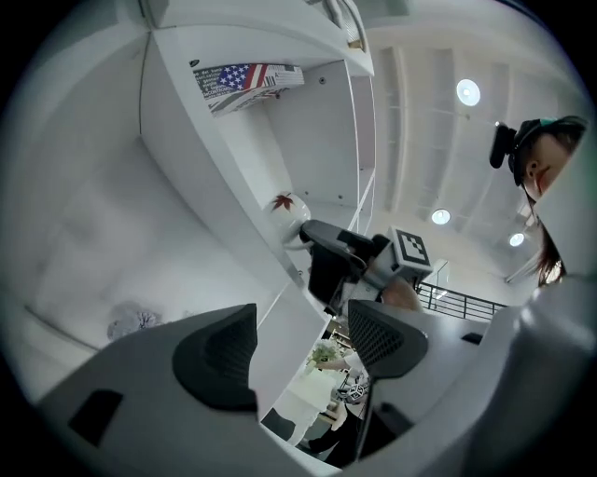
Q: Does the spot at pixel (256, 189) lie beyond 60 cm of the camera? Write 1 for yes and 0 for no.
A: 0
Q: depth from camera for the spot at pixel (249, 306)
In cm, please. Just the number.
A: 7.8
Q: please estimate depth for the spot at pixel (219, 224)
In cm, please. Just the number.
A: 20.5
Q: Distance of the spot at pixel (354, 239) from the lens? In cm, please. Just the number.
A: 17.9
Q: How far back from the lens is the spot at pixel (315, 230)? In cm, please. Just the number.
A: 20.1
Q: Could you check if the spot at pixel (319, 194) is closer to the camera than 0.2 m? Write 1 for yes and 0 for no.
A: 0
